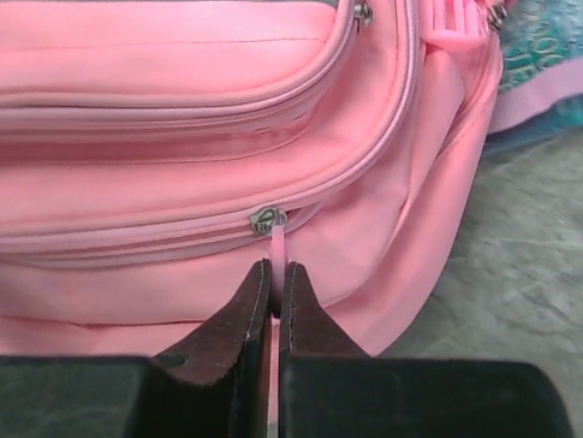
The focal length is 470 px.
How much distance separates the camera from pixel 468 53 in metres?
0.19

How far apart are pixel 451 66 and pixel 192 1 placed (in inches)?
4.01

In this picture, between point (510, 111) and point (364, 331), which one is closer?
point (364, 331)

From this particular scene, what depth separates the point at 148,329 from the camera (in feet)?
0.58

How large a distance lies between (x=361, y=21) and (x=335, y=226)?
0.241 ft

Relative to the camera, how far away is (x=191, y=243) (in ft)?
0.53

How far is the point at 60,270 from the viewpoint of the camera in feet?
0.55

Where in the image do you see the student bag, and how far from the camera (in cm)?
(144, 61), 15.5 cm

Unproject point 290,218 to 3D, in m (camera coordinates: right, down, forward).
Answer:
(0.000, 0.000, 0.162)

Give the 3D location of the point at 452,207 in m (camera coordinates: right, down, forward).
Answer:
(0.065, -0.005, 0.190)

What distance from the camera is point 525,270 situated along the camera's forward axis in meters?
0.30

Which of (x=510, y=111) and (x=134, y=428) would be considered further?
(x=510, y=111)

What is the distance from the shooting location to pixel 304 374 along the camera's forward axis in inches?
1.31

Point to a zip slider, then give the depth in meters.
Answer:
[265, 222], 0.157 meters

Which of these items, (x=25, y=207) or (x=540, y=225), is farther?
(x=540, y=225)

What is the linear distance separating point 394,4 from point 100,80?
0.11 metres

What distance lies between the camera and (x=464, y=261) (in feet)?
0.99

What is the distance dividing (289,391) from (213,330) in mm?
61

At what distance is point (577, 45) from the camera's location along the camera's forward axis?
29.0 cm
